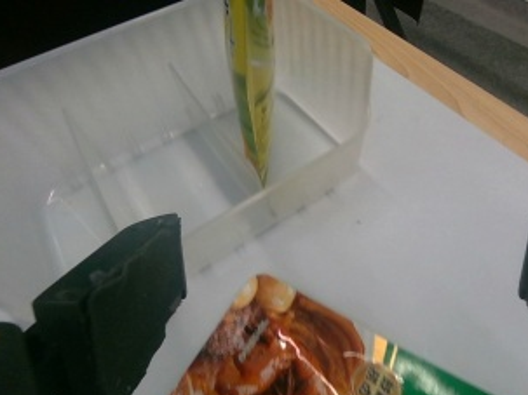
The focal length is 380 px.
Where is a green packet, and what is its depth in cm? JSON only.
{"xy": [288, 361], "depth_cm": 20.0}
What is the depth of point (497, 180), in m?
0.271
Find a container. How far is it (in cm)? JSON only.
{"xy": [96, 136], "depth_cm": 27.5}
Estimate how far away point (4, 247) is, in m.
0.236
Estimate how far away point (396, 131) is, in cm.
30.4
